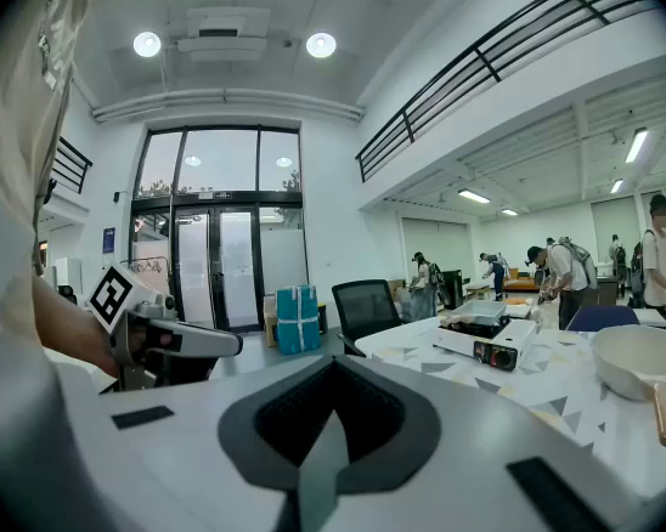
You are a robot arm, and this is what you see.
### What depth does the camera see the surface at (x=365, y=261) at?
3.85 meters

### Give the depth of the surface at (x=171, y=256) relative to the camera.
2.74 meters

### Who's farther from the camera here, the surface at (x=339, y=349) or the surface at (x=481, y=362)?
the surface at (x=339, y=349)

### Checking: how far is the surface at (x=365, y=123) from my camera right now?
3.63 meters

### The surface at (x=299, y=230) — depth?
3.66 meters

